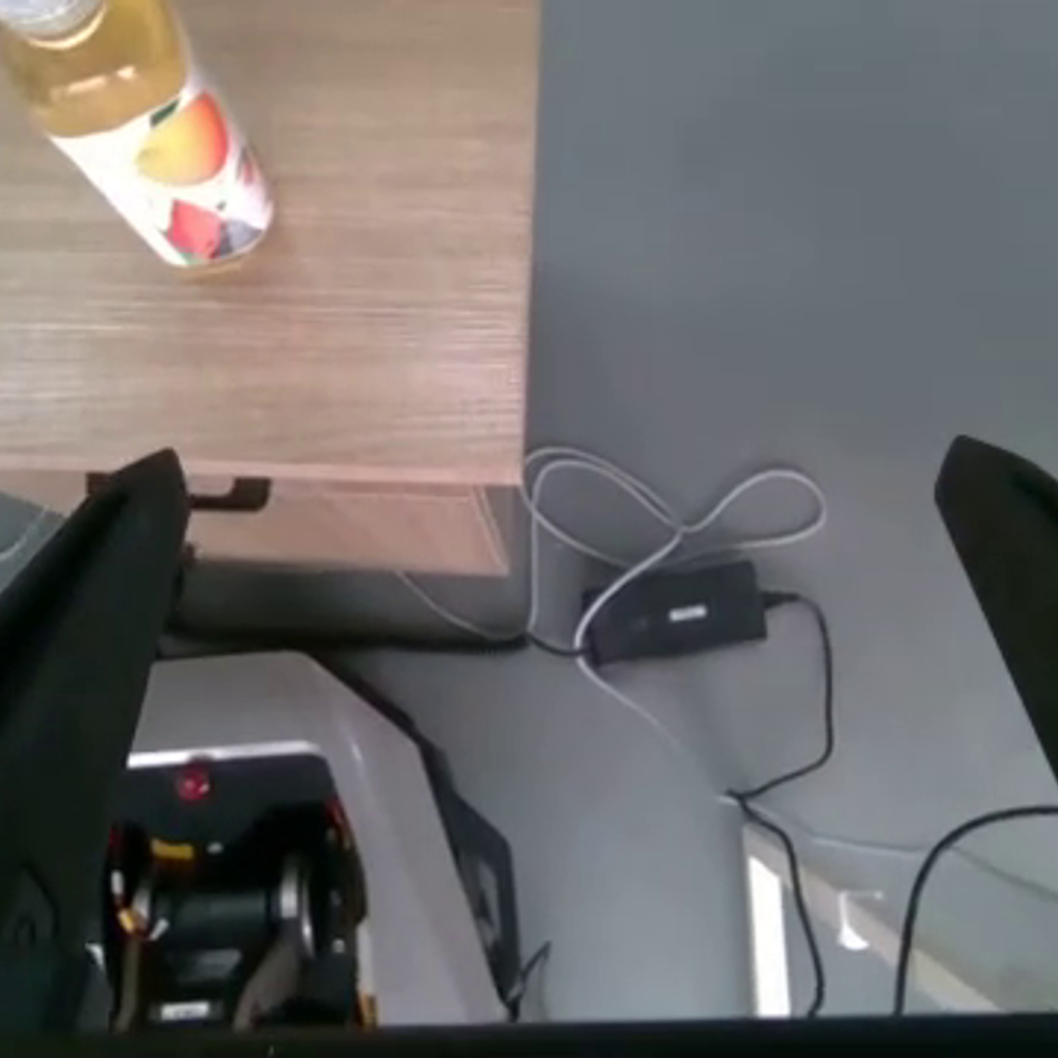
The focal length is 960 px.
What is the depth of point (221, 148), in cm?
39.0
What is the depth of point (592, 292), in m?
1.267
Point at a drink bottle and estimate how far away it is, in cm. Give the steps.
Location: (124, 119)
Opposite edges: (66, 154), (205, 77)
Size in the image = √((205 − 66)² + (154 − 77)²) = 159 px
True size ≈ 5.8 cm
Depth = focal length × true size / size in the image = 960 × 5.8 / 159 = 35.0 cm
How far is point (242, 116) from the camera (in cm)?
48.1
